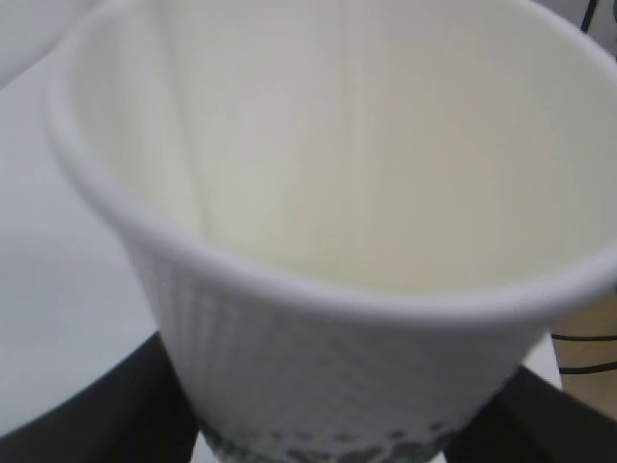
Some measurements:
Input: Please tell me whether pixel (6,426) or pixel (94,283) is farther from the camera.
Output: The more distant is pixel (94,283).
Input: what is distance between pixel (7,107) and pixel (32,30)
Round it.
Output: It's about 14 cm.
Input: Identify whichever of pixel (20,275) and pixel (7,107) lies farther from the camera.
Output: That would be pixel (7,107).
Input: what depth is pixel (114,306) at
Round it.
Output: I'd estimate 33 cm.
Input: Estimate the distance between the camera and pixel (32,30). Round it.
Output: That's 60 cm.
Input: What's the z-distance of pixel (29,340) from the camera? Round it.
Output: About 31 cm from the camera.
